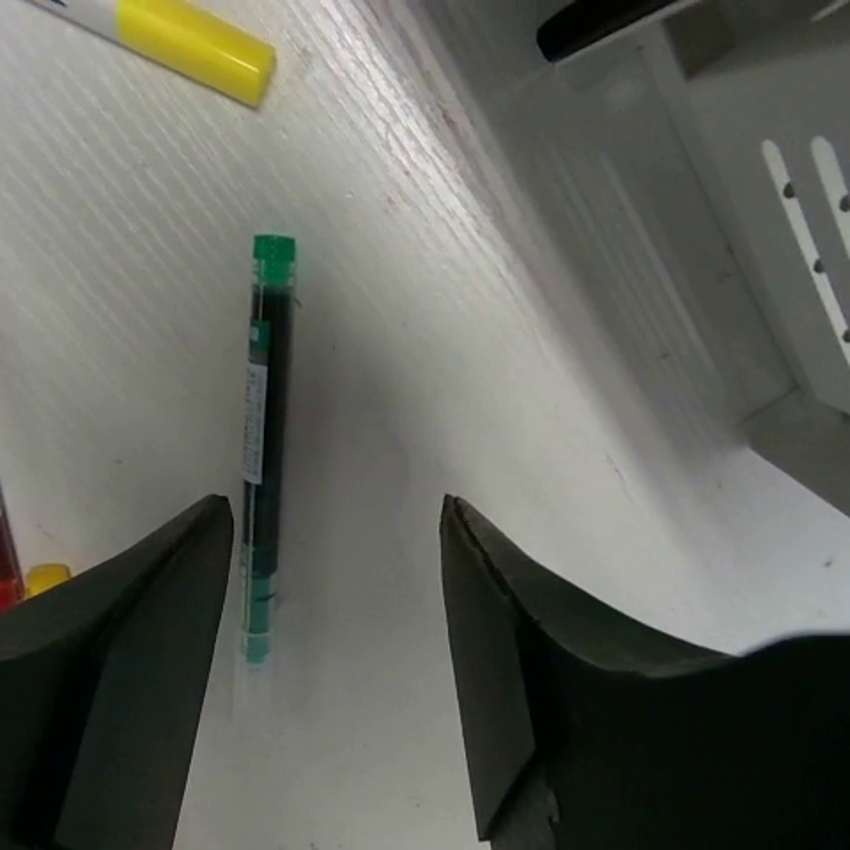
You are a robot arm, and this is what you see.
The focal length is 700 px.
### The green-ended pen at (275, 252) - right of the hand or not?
No

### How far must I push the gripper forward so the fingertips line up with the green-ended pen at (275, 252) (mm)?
48 mm

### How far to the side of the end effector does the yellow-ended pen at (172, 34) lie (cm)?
3.3 cm left

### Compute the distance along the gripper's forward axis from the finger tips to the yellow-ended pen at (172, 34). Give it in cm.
6.8 cm

